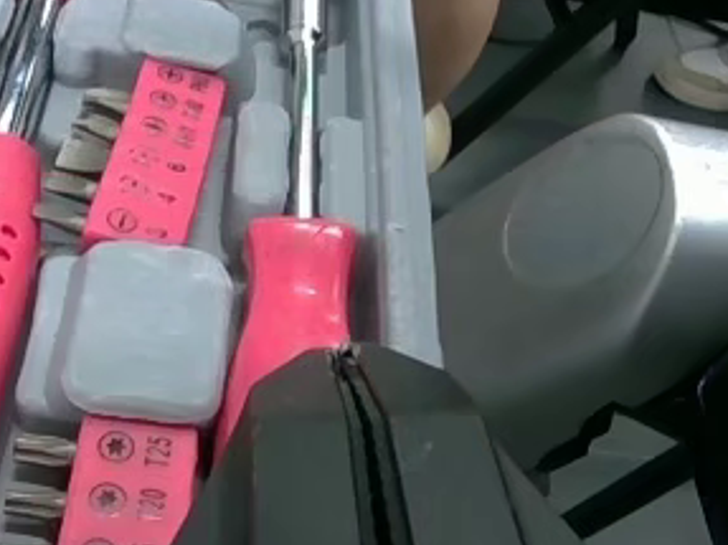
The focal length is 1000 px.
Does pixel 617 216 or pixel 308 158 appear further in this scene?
pixel 617 216

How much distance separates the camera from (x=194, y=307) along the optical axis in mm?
145

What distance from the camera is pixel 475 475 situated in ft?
0.227

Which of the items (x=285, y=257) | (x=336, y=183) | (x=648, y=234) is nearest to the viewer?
(x=285, y=257)

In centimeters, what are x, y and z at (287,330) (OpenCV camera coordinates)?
(-1.1, 0.9, 14.5)

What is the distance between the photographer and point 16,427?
13.3 cm

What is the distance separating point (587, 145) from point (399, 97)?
149 millimetres

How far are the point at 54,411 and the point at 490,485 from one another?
0.081 m

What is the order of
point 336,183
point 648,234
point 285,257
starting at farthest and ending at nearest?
point 648,234 → point 336,183 → point 285,257

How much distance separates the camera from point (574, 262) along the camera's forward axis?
0.310 m

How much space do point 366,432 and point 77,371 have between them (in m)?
0.071

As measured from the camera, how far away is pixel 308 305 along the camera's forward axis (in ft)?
0.488

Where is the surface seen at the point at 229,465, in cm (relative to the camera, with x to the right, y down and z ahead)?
(-1.0, 1.4, 7.2)

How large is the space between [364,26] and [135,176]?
0.241 feet

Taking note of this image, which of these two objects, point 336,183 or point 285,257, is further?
point 336,183

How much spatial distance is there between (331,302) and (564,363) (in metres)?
0.174

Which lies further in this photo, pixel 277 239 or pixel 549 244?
pixel 549 244

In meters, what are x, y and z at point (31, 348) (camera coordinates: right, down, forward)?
(-0.047, 0.011, 0.137)

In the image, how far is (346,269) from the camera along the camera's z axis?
0.160 meters

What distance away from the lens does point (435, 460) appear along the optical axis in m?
0.070

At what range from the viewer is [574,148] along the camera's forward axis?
339 mm

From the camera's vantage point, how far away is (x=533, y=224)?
0.335 metres

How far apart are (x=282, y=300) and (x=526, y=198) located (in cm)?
21.0
